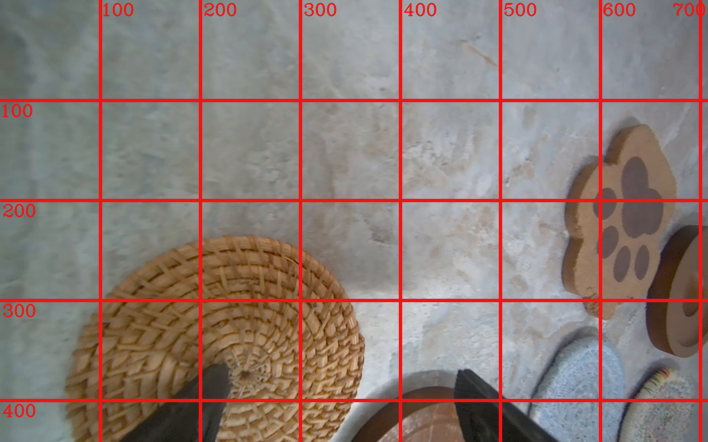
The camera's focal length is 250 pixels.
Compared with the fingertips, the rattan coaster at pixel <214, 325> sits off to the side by 48 mm to the left.
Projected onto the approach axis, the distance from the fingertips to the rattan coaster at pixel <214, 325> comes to 9 mm.
